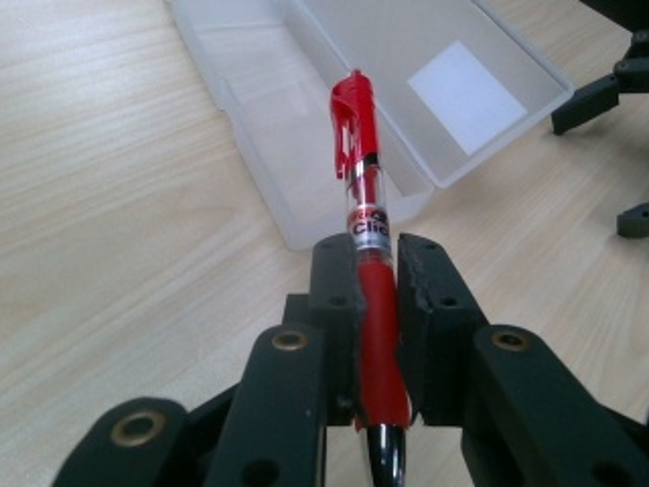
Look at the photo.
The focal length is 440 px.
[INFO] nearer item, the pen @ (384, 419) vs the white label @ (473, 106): The pen.
